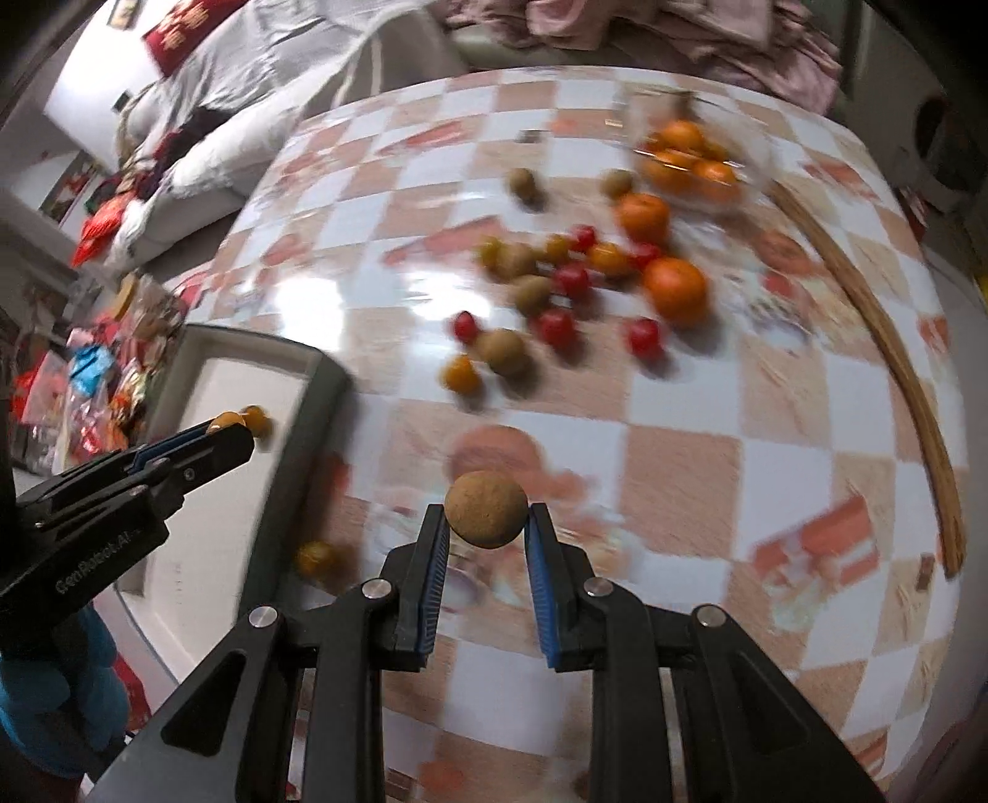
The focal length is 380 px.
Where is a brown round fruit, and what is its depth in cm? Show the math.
Position in the image: (485, 506)
Opposite edges: (456, 480), (517, 535)
Span in pixels = √((517 - 456)² + (535 - 480)²) = 82 px
Actual span ≈ 2.4 cm
Depth = focal length × actual span / span in pixels = 380 × 2.4 / 82 = 11.1 cm
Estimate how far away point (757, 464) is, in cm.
16.1
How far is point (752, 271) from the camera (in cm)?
18.7
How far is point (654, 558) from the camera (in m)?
0.164
